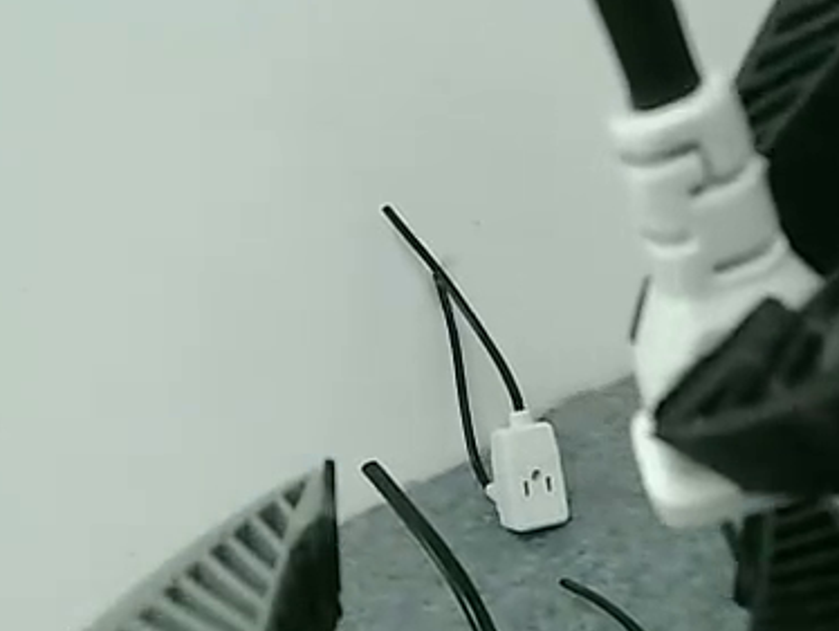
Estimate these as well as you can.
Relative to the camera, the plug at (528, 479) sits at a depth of 49.6 cm.
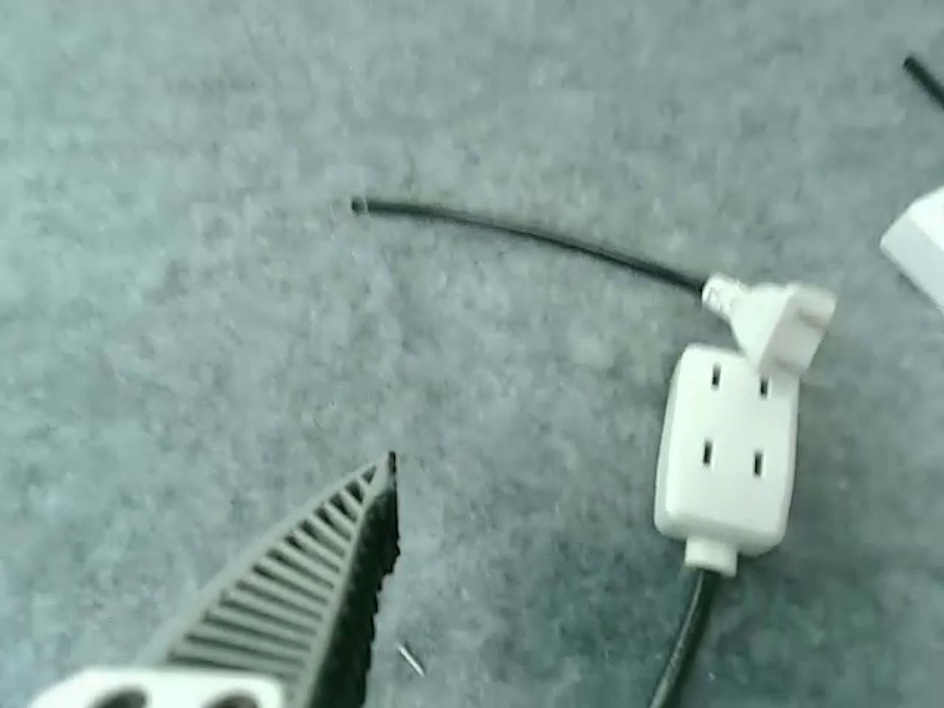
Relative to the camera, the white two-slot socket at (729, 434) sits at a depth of 16.7 cm.
